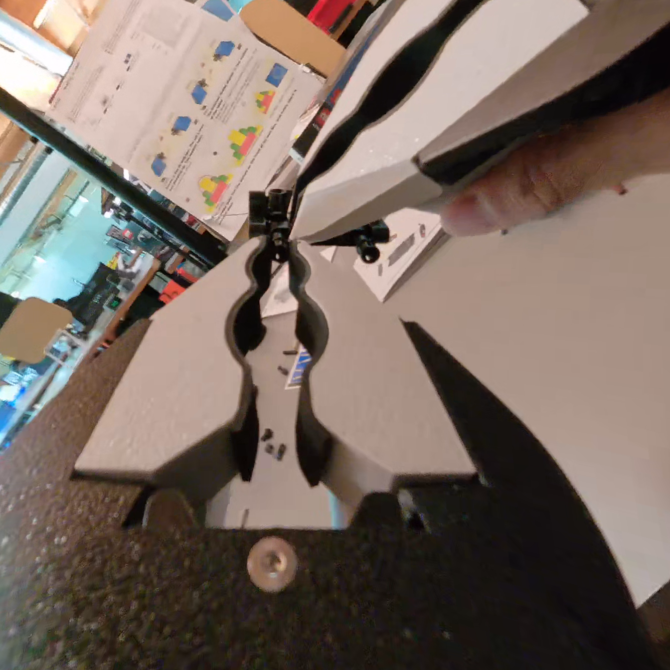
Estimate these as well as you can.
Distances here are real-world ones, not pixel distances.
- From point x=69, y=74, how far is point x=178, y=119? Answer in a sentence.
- The segment joining point x=69, y=74 and point x=178, y=119 has a length of 9.6 inches.
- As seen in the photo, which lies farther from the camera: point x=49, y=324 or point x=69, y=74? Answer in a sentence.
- Comparing point x=49, y=324 with point x=69, y=74, the object at greater depth is point x=49, y=324.
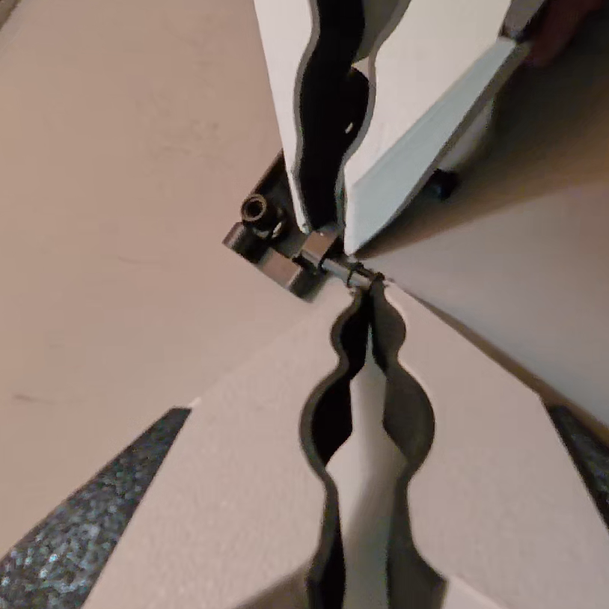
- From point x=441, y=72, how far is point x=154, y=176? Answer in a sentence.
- The segment joining point x=441, y=72 and point x=154, y=176 has a length of 4.3 inches.
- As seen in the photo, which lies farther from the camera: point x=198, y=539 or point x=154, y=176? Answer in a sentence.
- Comparing point x=198, y=539 with point x=154, y=176, the object at greater depth is point x=154, y=176.
